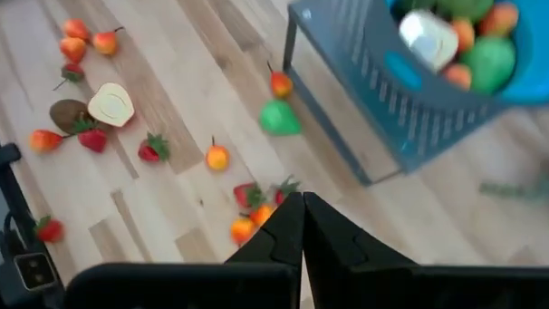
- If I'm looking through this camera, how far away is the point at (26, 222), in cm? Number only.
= 38.3
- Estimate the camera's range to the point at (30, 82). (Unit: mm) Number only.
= 435
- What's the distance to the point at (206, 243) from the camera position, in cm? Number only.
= 38.6
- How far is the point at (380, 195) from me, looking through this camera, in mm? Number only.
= 406
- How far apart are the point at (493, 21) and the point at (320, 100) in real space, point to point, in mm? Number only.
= 218
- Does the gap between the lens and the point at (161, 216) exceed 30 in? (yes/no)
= no
